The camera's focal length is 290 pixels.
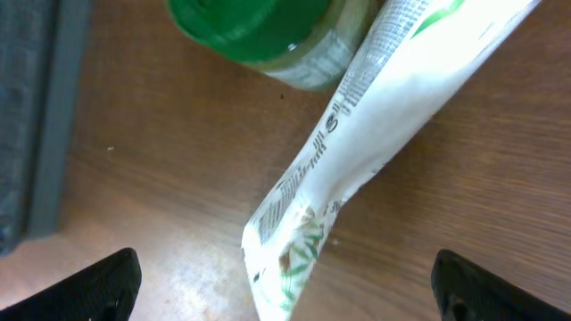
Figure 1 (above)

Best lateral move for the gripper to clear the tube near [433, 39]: left.
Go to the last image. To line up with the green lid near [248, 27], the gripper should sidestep left.
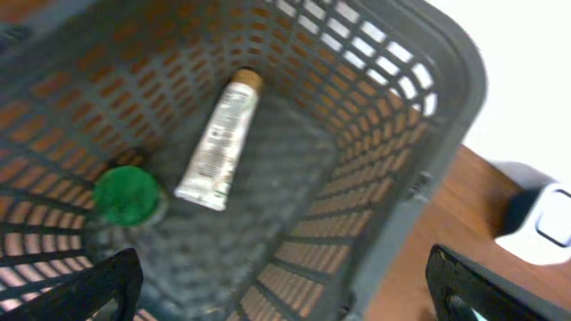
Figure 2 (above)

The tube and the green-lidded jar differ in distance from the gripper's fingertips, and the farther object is the tube.
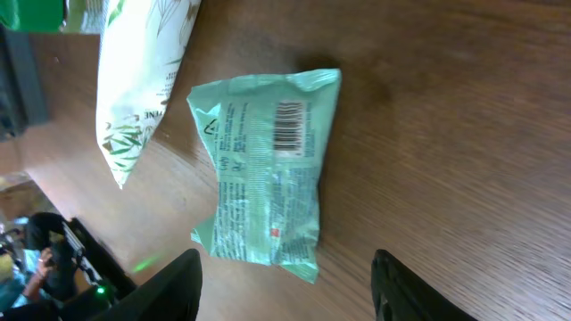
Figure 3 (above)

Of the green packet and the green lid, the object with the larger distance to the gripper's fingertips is the green lid.
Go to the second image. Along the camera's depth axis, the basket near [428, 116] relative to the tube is closer.
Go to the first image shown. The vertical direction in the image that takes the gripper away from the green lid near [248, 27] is down.
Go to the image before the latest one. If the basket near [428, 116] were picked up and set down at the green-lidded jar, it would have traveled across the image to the left.
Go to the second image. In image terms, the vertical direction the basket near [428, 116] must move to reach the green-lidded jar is down.
